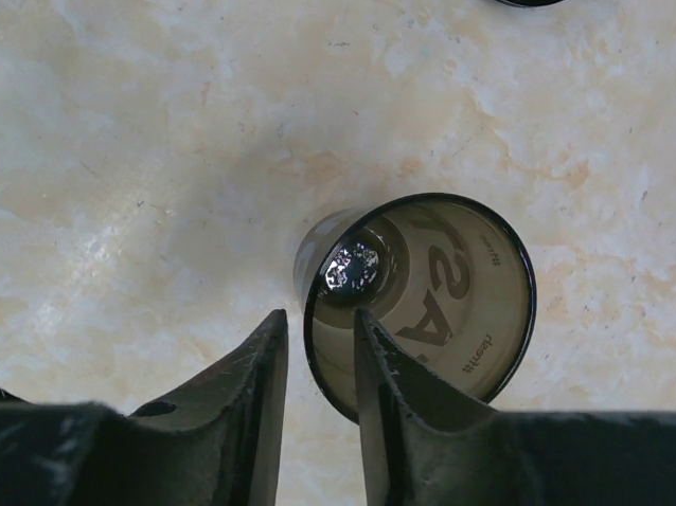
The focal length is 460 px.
> remaining end effector advance to the cup at pixel (x=419, y=259)? Report lengths in inches. Leave out the unit.
2.5
> Is the gripper more to the left than the cup at pixel (x=419, y=259) is?
yep
